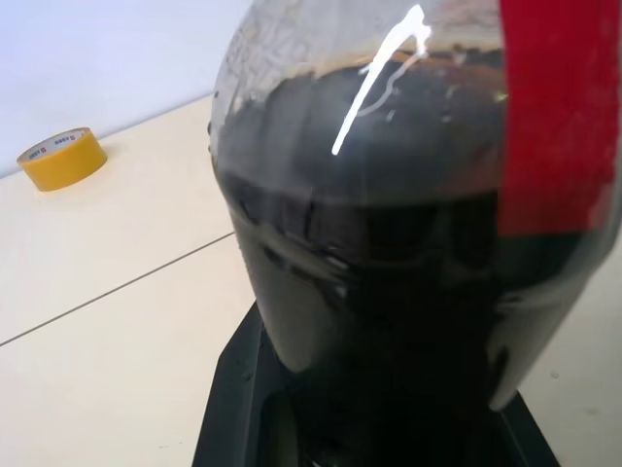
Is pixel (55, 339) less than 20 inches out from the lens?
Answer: yes
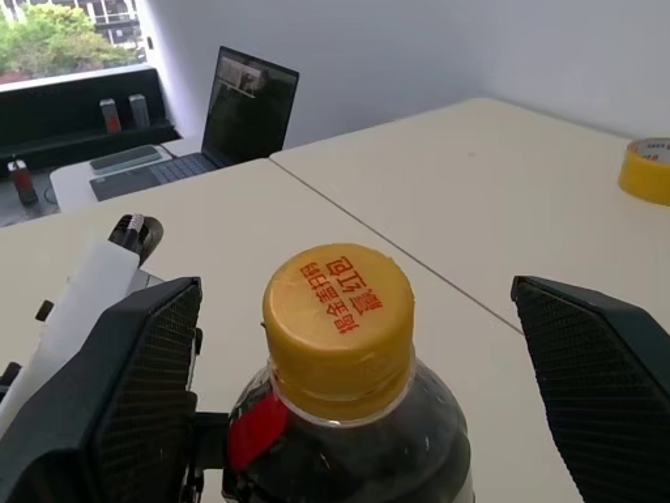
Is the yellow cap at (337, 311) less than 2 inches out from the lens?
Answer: no
